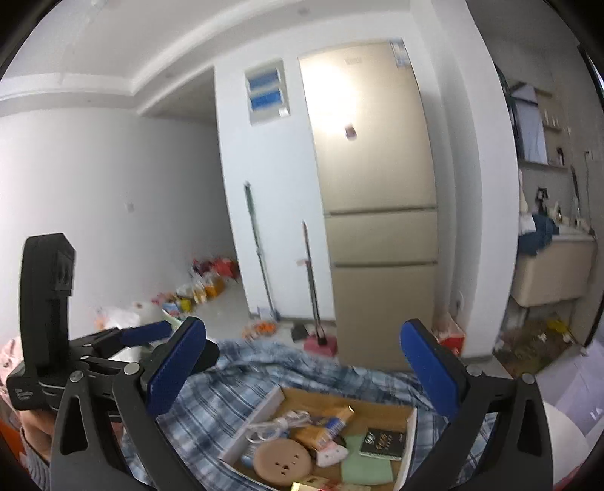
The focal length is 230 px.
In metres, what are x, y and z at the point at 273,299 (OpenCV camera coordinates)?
(-0.234, 0.404, 1.953)

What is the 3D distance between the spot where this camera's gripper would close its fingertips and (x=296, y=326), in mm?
1802

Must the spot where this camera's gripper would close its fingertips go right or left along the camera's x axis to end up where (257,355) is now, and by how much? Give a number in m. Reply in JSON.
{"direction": "left", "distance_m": 0.093}

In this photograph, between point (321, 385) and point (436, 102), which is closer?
point (321, 385)

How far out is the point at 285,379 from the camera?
0.407 metres

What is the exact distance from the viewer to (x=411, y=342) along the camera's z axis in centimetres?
9.5

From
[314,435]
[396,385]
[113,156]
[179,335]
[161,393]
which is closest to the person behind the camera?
[161,393]

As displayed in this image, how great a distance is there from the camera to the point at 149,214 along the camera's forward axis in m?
2.290

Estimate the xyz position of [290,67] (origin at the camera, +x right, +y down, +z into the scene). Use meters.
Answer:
(-0.082, -1.358, 1.303)

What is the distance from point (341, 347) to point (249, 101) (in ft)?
6.036

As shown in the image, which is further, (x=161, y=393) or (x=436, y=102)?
(x=436, y=102)

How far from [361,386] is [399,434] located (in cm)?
13.8

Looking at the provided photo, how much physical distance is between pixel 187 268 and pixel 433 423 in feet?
10.329

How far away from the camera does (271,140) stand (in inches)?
60.50

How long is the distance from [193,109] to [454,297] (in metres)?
3.537

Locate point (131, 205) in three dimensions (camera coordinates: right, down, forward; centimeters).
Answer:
(-189.5, -52.2, 204.0)

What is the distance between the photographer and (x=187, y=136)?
8.895ft

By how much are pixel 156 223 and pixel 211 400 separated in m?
2.643

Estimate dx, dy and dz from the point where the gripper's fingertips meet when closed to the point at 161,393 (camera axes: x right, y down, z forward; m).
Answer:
(-0.051, 0.014, -0.069)

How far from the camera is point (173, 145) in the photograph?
8.249 feet

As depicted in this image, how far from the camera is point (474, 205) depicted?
933 mm

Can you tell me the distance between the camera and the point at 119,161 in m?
1.825

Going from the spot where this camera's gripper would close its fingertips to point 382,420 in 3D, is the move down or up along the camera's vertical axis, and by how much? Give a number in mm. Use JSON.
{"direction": "down", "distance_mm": 236}

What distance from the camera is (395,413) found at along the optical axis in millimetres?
278

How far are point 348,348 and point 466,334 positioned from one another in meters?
0.721

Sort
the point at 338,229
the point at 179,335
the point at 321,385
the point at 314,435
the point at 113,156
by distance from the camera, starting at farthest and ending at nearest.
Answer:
the point at 113,156 → the point at 338,229 → the point at 321,385 → the point at 314,435 → the point at 179,335

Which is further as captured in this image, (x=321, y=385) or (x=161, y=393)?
(x=321, y=385)
